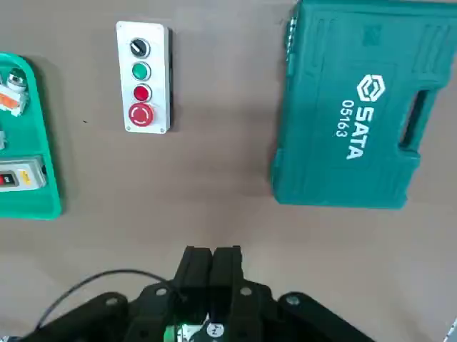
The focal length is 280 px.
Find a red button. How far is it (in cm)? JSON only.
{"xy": [140, 112], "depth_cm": 44.0}
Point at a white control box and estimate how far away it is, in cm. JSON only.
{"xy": [143, 42], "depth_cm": 40.6}
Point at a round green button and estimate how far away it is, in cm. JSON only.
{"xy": [140, 70], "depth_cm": 42.3}
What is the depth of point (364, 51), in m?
0.412
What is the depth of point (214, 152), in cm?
55.8
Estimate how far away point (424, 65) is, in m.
0.420
